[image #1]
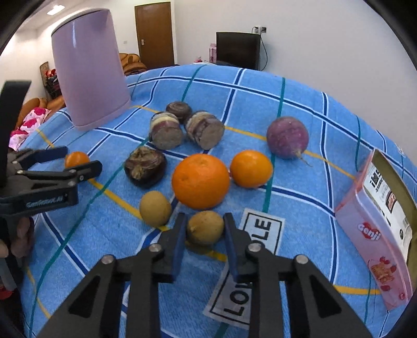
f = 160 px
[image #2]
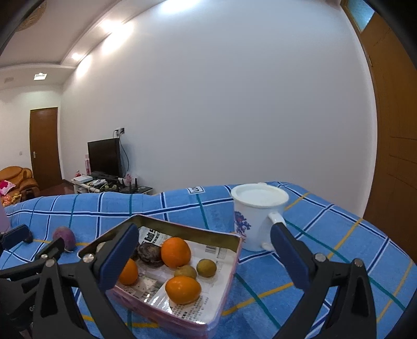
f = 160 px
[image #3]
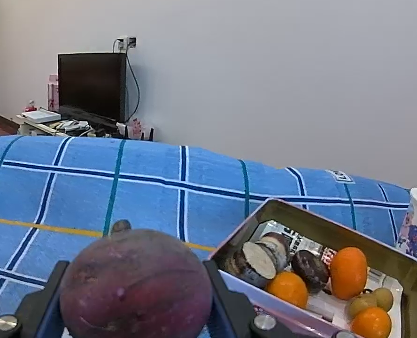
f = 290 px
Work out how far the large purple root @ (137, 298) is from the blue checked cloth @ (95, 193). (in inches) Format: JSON {"value_in": 10.2}
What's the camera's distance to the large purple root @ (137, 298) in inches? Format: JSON {"value_in": 2.7}
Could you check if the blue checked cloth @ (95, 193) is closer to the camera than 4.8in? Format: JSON {"value": false}
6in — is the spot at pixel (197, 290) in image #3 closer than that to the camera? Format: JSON {"value": true}
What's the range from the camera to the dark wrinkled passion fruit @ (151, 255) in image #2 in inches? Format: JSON {"value_in": 8.0}
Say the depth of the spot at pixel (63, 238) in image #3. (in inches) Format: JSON {"value_in": 10.0}
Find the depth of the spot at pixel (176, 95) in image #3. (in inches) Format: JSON {"value_in": 63.8}
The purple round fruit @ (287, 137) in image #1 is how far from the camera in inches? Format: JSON {"value_in": 5.8}
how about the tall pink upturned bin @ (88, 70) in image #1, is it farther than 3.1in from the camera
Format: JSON {"value": true}
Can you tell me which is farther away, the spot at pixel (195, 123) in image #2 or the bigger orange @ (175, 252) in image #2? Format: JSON {"value": "spot at pixel (195, 123) in image #2"}
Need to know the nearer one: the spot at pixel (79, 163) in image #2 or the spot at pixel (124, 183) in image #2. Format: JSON {"value": "spot at pixel (124, 183) in image #2"}
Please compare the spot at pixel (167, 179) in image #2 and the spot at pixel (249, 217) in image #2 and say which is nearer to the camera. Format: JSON {"value": "spot at pixel (249, 217) in image #2"}
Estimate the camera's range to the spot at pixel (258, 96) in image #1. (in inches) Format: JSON {"value_in": 8.5}
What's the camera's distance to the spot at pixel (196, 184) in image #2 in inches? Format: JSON {"value_in": 55.1}
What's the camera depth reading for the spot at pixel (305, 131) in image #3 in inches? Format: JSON {"value_in": 49.8}
